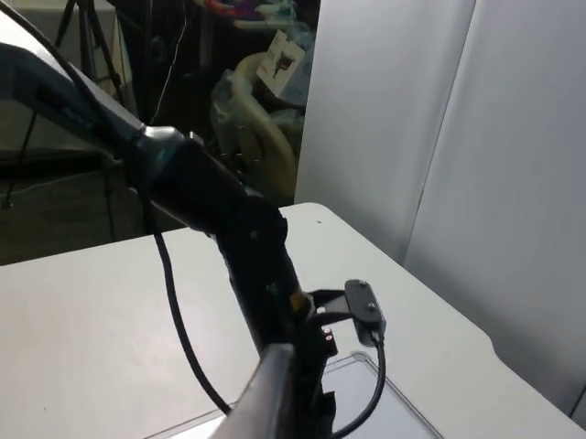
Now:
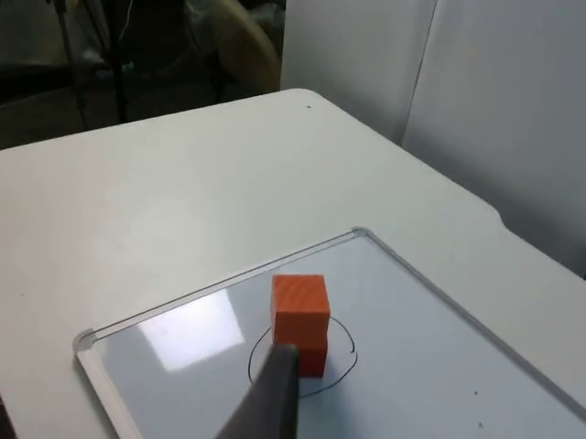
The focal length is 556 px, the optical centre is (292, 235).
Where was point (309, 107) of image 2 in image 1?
[319, 222]
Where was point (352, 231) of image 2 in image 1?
[352, 355]
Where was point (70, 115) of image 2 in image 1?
[97, 198]
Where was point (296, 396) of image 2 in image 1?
on the gripper
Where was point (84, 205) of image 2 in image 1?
[109, 319]
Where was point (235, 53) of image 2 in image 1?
[256, 152]
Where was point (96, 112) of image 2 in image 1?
[122, 196]
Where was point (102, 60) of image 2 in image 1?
hidden
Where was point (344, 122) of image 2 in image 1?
[351, 239]
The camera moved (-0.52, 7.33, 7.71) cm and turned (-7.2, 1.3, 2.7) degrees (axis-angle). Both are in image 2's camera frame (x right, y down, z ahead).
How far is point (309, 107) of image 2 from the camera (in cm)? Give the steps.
Same point in image 1: (319, 222)
Lens distortion: small
Corrected for the turn = (319, 222) rotated by (7.2, -1.3, -2.7) degrees = (304, 151)
Shift in y = 151 − 107 = 44 px
Pixels from centre = 151 − 235 = -84 px
Depth = (focal length × move down − pixels from centre × move ahead) / shift = (556 × 7.33 − (-84) × 7.71) / 44 = (4075.48 − (-647.64)) / 44 = 4723.12 / 44 = 107.3 cm
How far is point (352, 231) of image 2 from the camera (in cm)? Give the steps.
Same point in image 1: (352, 355)
Lens distortion: small
Corrected for the turn = (352, 355) rotated by (7.2, -1.3, -2.7) degrees = (342, 281)
Shift in y = 281 − 231 = 50 px
Pixels from centre = 281 − 235 = 46 px
Depth = (focal length × move down − pixels from centre × move ahead) / shift = (556 × 7.33 − 46 × 7.71) / 50 = (4075.48 − 354.66) / 50 = 3720.82 / 50 = 74.4 cm
